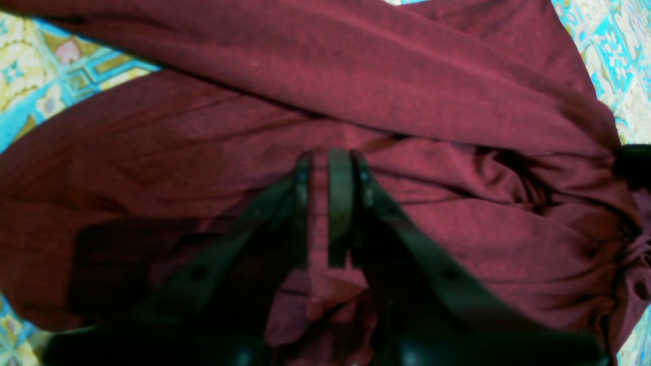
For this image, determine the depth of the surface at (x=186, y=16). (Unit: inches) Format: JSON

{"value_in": 5.7}

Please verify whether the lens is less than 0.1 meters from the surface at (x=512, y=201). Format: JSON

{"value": false}

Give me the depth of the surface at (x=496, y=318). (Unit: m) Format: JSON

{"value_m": 0.053}

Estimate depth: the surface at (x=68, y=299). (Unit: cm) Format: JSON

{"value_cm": 12.3}

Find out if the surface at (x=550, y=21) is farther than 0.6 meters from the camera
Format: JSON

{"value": false}

